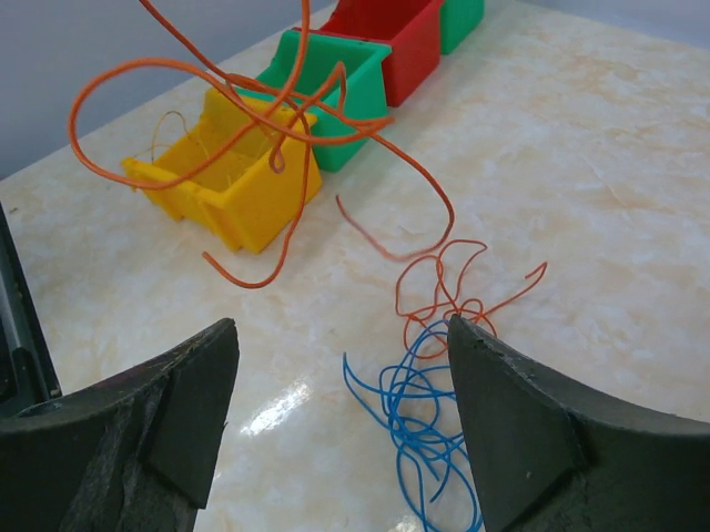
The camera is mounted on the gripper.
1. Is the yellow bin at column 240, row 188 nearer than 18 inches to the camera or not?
yes
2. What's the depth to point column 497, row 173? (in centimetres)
~40.8 centimetres
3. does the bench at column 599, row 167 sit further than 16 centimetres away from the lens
yes
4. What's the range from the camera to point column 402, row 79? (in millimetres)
~477 millimetres
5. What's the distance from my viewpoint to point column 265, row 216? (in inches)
~15.1 inches
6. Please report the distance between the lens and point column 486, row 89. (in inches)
~19.3 inches
